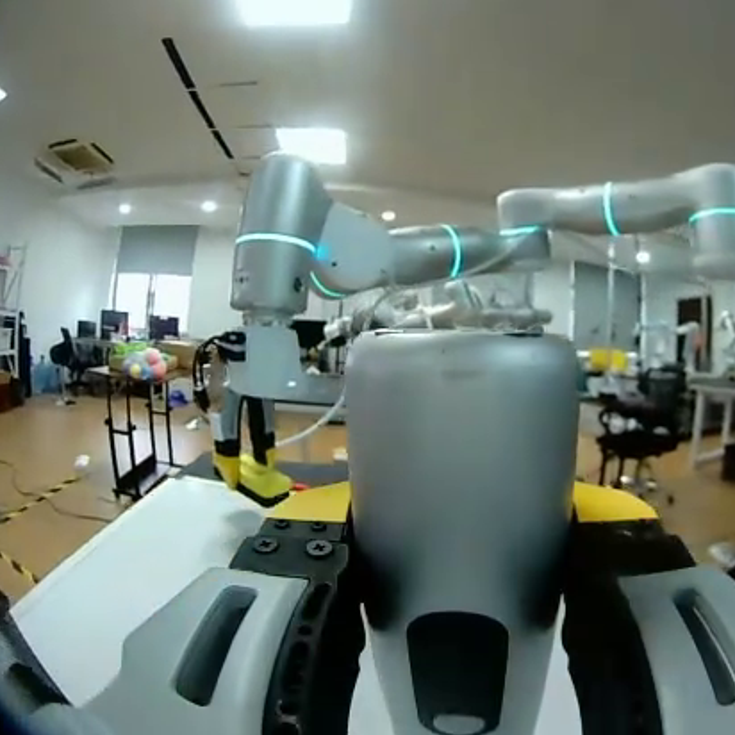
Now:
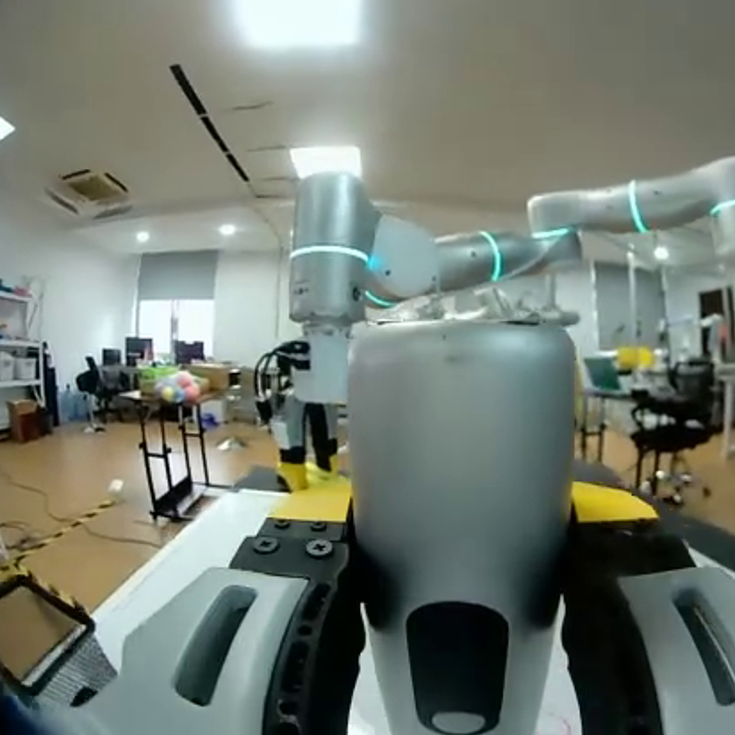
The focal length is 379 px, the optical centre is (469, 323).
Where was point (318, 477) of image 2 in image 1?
[253, 471]
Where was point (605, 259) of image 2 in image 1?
[582, 259]
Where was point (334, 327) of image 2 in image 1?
[273, 318]
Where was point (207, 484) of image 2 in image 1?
[171, 463]
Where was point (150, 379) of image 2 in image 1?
[119, 355]
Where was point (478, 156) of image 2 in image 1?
[464, 147]
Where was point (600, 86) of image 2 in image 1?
[592, 86]
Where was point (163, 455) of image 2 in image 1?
[127, 433]
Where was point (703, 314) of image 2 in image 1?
[680, 322]
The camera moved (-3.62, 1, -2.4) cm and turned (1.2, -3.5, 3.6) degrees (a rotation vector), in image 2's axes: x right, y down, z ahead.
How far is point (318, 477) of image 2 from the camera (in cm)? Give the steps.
In image 1: (253, 471)
Lens distortion: too large to triangulate
Estimated depth ≈ 42.2 cm
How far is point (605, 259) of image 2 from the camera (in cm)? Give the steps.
In image 1: (582, 259)
Lens distortion: too large to triangulate
Estimated depth ≈ 489.1 cm
